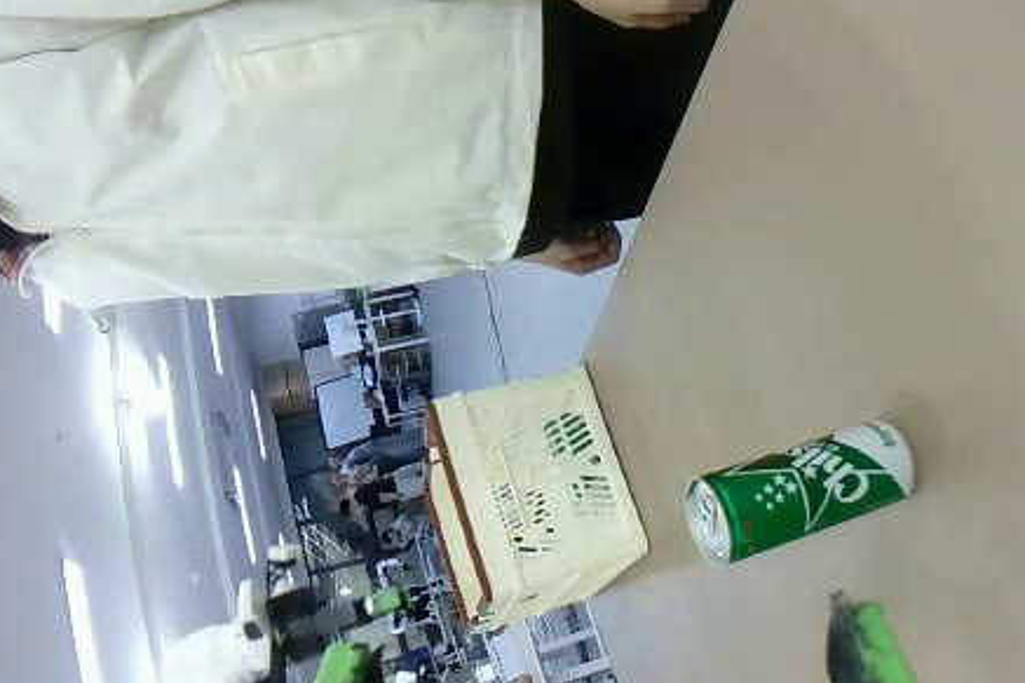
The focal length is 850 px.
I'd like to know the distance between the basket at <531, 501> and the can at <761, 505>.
55.6 cm
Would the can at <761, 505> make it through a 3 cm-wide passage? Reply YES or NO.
NO
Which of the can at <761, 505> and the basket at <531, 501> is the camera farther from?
The basket
